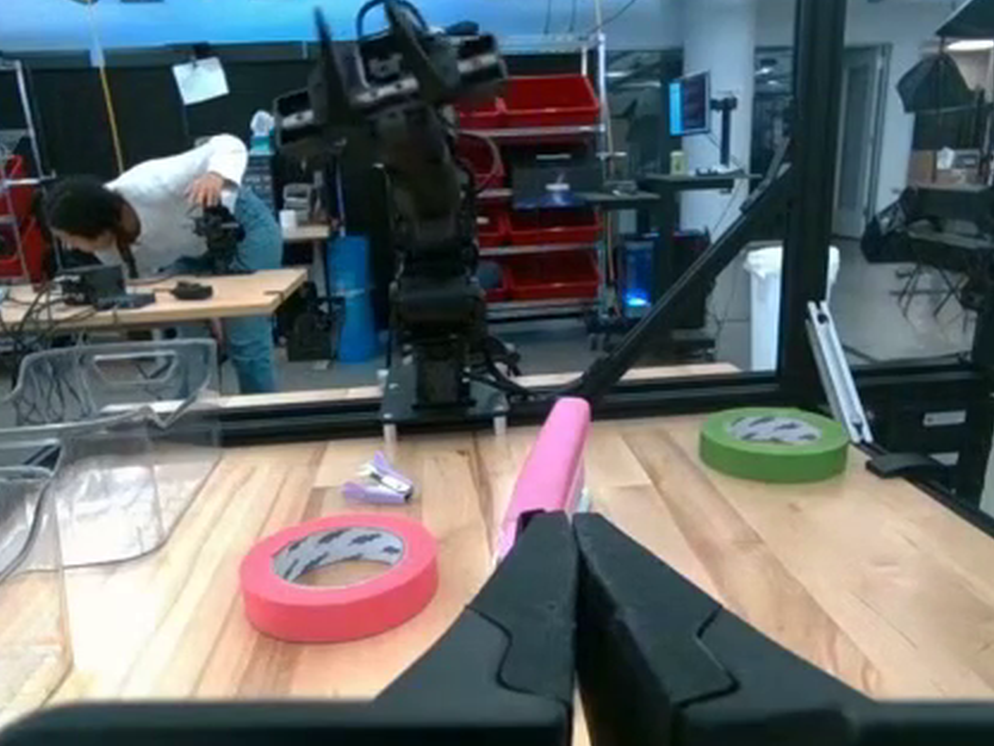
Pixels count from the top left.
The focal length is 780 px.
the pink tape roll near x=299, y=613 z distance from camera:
17.0 in
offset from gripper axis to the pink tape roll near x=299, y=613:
left: 5.0 in, then down: 7.6 in
